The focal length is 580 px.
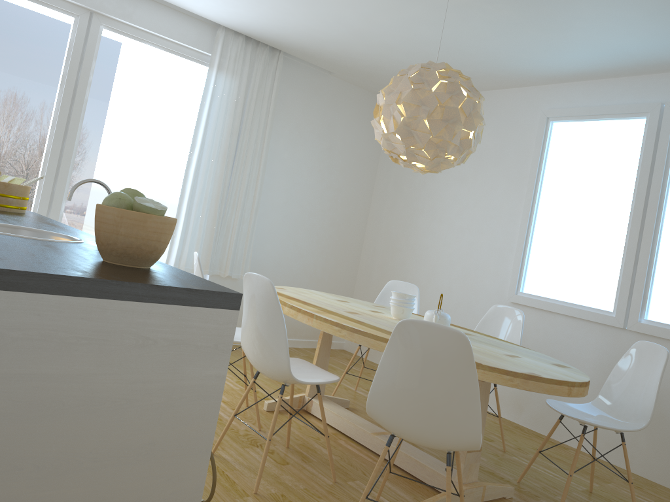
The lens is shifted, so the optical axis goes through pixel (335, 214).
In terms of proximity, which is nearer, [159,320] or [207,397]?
[159,320]

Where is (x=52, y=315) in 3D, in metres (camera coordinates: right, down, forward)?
(-0.54, 0.19, 1.11)

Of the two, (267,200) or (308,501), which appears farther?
(267,200)

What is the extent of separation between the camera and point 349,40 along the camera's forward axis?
4630mm

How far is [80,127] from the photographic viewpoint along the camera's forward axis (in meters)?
4.40

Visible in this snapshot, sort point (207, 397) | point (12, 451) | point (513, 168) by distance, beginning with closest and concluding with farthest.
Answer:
1. point (12, 451)
2. point (207, 397)
3. point (513, 168)

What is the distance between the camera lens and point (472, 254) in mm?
5039

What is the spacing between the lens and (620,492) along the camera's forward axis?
334 centimetres

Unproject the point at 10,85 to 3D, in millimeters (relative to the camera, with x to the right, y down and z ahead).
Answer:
(-2298, -917, 4105)

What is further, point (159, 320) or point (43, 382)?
point (159, 320)

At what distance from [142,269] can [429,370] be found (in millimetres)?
1065

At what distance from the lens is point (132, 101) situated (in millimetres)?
4638

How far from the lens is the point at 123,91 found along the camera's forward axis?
15.1 ft

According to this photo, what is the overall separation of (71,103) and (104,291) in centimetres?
369

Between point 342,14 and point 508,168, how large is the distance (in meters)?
1.92

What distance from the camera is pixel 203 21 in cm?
484

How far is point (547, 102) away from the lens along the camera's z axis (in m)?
4.73

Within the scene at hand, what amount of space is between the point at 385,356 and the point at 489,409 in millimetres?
2944

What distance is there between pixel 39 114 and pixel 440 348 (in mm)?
3579

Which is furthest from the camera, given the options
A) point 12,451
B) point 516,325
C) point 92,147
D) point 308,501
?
point 92,147

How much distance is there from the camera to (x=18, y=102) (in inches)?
163

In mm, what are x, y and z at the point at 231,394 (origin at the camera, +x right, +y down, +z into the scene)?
(-671, 1174, 3773)

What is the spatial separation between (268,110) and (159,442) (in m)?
4.24
